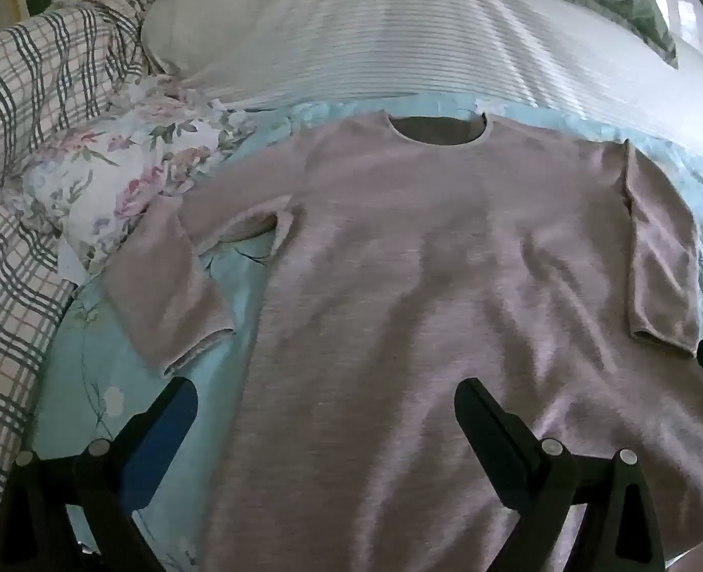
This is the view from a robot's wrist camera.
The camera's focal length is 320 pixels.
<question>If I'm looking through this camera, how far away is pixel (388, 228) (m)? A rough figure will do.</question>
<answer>0.32 meters</answer>
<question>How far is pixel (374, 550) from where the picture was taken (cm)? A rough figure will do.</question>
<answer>14 centimeters</answer>
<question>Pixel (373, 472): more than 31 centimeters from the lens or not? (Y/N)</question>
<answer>N</answer>
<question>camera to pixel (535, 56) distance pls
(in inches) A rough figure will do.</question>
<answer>15 inches</answer>
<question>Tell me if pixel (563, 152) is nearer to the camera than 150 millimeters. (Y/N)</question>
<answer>N</answer>
